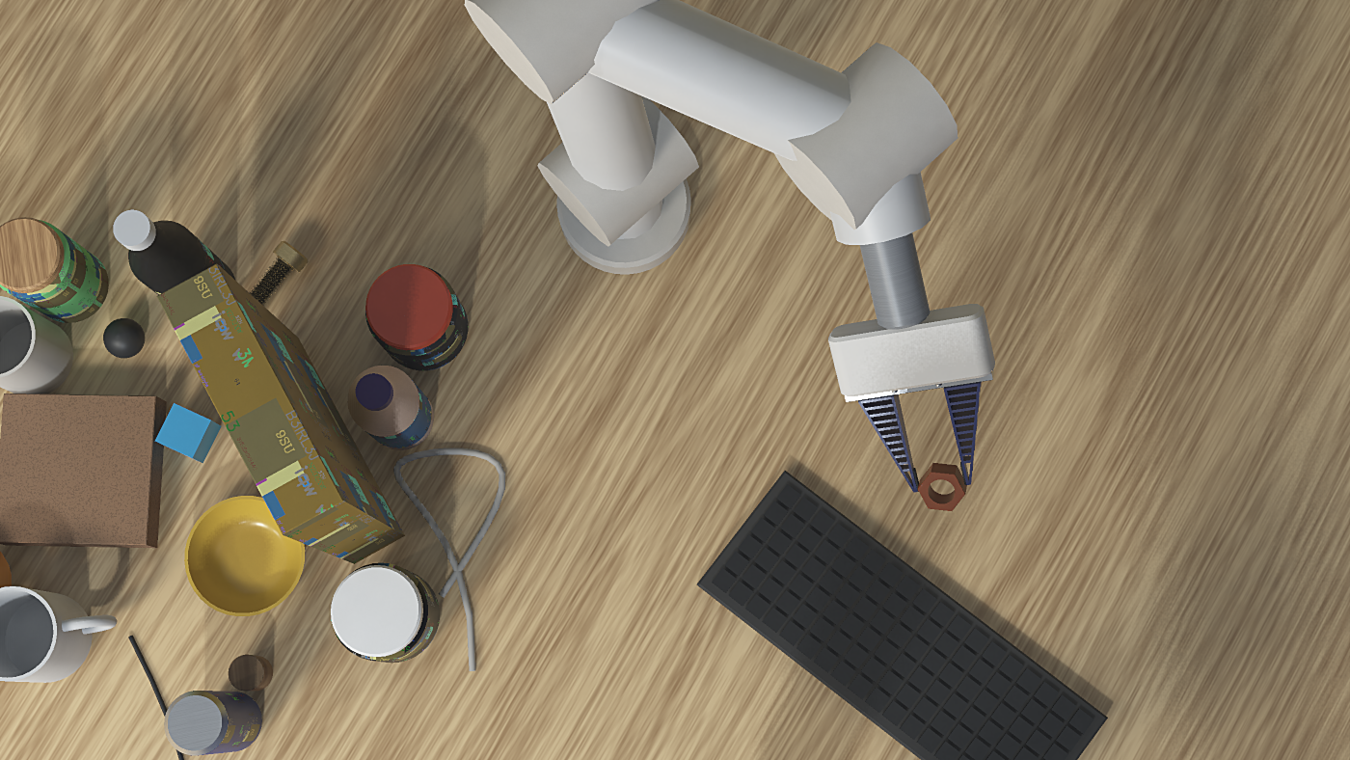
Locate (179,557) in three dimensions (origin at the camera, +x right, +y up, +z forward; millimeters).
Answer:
(-448, -161, 1745)

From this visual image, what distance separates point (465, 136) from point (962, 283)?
0.483 metres

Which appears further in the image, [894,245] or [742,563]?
[742,563]

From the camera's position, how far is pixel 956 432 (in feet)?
4.835

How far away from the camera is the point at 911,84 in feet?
4.480

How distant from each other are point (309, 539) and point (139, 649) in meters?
0.310

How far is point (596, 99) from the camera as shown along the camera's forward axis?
1421 millimetres

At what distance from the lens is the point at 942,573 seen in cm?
173.3

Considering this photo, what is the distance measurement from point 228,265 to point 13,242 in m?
0.204

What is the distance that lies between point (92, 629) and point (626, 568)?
476 mm

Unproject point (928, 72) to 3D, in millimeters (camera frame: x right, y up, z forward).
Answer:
(238, 288, 1811)

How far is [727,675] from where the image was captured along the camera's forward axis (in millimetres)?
1721

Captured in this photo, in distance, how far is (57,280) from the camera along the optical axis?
166.7cm

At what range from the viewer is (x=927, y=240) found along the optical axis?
1784 millimetres

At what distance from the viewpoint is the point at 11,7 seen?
183.4cm

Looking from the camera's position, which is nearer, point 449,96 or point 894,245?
point 894,245

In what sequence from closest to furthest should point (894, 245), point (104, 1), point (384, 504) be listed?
point (894, 245), point (384, 504), point (104, 1)
